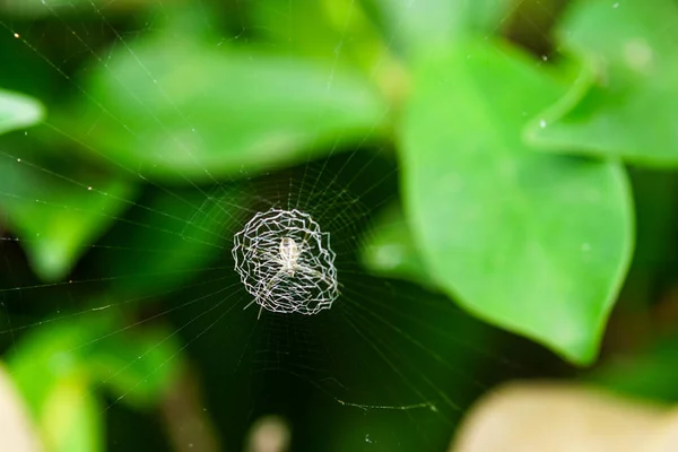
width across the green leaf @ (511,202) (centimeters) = 4
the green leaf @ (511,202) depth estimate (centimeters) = 27
